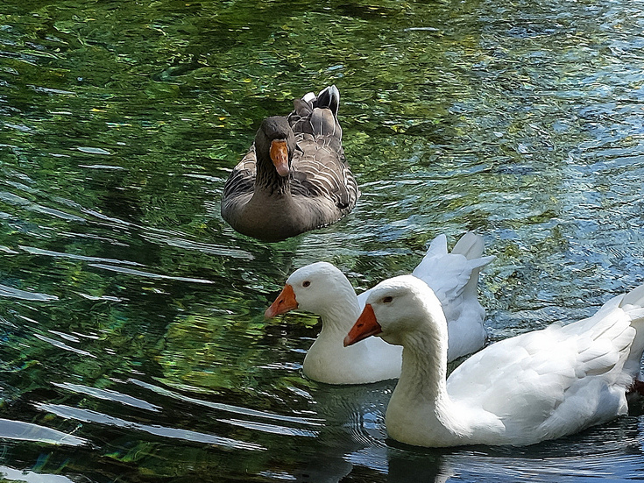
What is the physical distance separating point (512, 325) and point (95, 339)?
2370mm

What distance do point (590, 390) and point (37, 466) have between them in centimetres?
266

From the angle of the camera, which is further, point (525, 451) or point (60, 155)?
point (60, 155)

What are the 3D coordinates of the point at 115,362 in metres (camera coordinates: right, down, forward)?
(-1.08, 0.63, 6.81)

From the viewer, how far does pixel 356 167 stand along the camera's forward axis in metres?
9.74

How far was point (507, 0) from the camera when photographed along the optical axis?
493 inches

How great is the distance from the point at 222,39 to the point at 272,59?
0.63 m

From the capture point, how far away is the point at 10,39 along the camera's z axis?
11.2 meters

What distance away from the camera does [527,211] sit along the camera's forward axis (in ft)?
28.4

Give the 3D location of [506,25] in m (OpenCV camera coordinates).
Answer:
(1.71, -2.00, 11.93)

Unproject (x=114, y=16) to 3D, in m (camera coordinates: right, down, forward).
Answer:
(-1.92, -2.08, 11.98)

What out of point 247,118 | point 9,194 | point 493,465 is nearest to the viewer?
point 493,465

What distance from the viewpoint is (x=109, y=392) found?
21.4 ft

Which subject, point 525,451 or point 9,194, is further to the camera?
point 9,194

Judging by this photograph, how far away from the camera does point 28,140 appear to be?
9461mm

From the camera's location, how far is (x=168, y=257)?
8079mm

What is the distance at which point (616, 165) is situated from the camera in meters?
9.30

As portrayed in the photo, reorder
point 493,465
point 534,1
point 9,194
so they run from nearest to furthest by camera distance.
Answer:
point 493,465 < point 9,194 < point 534,1

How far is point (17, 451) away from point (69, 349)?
98 centimetres

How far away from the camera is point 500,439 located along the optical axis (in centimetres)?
621

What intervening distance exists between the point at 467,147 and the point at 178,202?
2.23 metres

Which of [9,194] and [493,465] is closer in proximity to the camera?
[493,465]

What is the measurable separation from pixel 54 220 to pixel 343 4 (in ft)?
16.5
